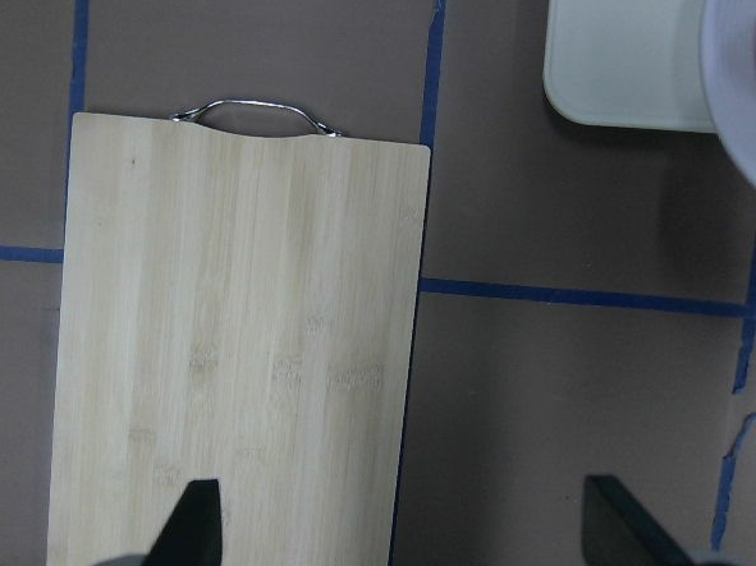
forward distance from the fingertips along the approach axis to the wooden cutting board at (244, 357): 24.5 centimetres.
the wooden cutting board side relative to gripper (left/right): Left.
